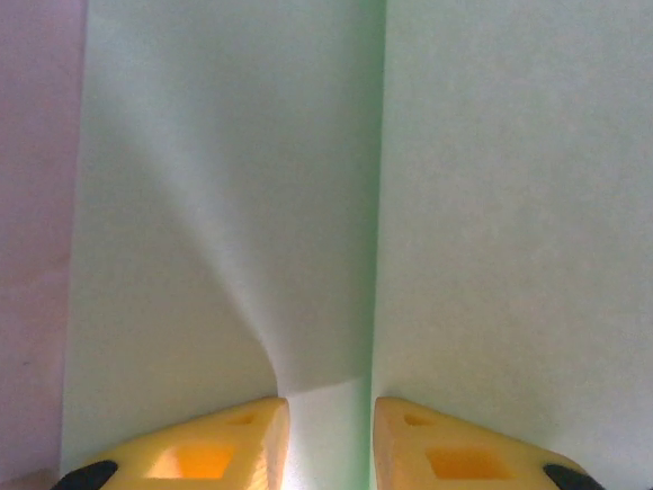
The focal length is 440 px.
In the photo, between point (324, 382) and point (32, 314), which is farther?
point (324, 382)

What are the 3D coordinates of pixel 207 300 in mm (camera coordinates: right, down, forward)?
(-19, 9, 72)

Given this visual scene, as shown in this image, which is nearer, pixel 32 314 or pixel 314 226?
pixel 32 314

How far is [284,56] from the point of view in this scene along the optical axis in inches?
2.69

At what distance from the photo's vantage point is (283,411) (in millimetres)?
88

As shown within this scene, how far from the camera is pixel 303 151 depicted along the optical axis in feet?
0.248

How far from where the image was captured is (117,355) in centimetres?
6.5

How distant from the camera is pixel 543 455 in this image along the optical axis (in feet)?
0.215

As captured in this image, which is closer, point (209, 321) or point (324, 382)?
point (209, 321)

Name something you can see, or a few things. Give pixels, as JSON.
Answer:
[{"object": "paper", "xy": [512, 207]}]

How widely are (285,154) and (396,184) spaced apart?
26 millimetres

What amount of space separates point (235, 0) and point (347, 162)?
0.105 ft

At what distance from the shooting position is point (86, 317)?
61 millimetres

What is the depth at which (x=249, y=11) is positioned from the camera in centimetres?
6.3

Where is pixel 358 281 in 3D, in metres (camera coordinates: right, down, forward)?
(0.007, 0.007, 0.092)

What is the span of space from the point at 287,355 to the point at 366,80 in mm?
53

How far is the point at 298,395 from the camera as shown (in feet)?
0.298
